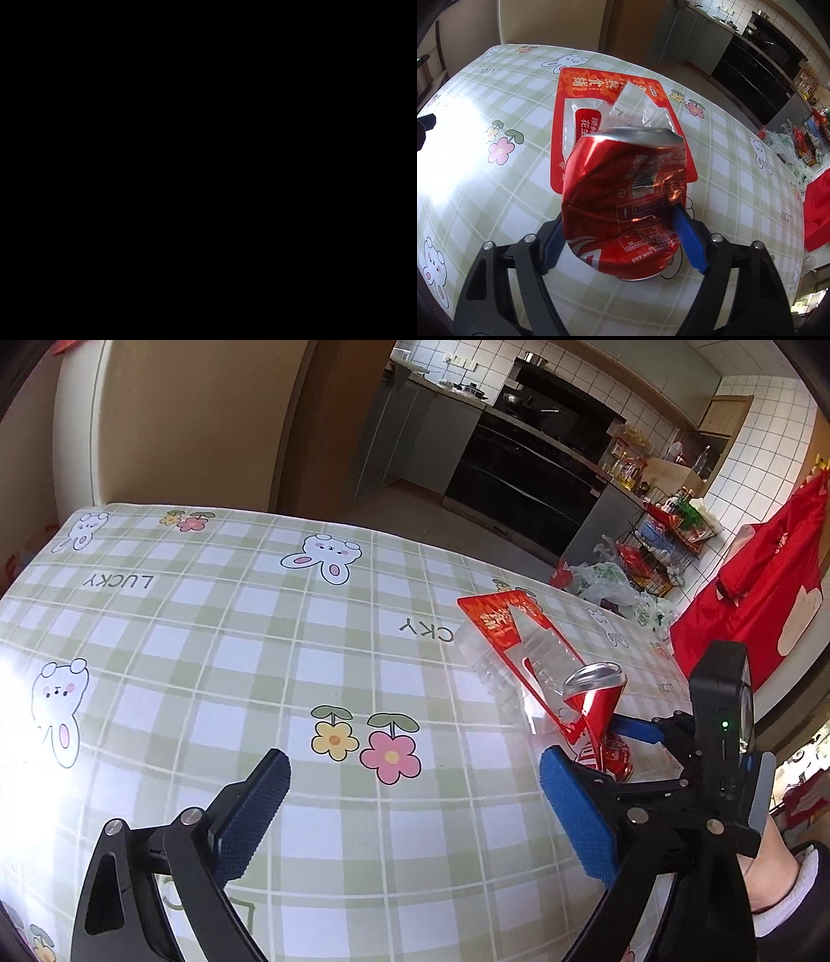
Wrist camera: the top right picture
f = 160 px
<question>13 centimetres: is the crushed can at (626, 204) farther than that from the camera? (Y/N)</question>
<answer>N.</answer>
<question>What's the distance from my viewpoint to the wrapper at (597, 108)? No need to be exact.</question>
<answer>13 centimetres.</answer>
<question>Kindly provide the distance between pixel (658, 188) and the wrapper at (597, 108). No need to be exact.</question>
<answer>9 centimetres.</answer>
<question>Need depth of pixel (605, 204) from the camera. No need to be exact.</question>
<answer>8 centimetres.</answer>
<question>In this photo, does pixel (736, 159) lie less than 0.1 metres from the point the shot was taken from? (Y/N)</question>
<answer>N.</answer>
